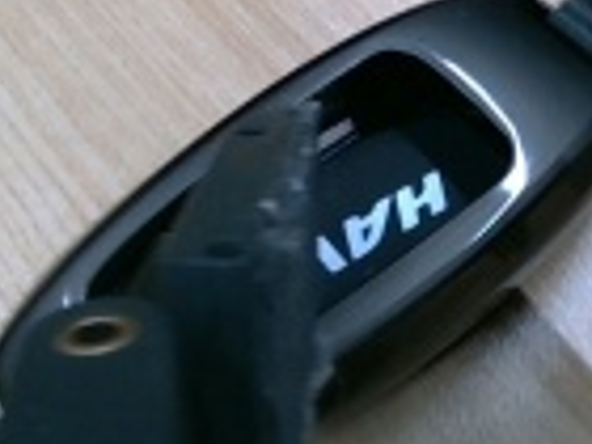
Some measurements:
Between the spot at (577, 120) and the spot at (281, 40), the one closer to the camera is the spot at (577, 120).
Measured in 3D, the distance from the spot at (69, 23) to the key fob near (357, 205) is 7.6 cm.
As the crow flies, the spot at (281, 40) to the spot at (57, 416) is 9.4 cm.
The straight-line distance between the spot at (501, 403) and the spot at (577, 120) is 3.7 cm.
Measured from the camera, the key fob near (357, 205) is 9.7 cm away.
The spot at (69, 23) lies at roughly 15.2 cm from the camera.
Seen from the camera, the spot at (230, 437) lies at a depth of 7.6 cm.
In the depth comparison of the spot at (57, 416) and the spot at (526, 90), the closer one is the spot at (57, 416).
